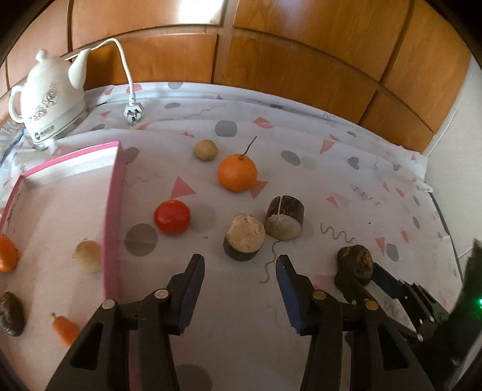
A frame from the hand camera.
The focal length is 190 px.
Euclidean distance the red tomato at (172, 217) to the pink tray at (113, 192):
6.0 cm
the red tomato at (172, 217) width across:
3.0 cm
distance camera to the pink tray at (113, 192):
13.2 cm
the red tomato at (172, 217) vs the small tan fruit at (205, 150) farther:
The small tan fruit
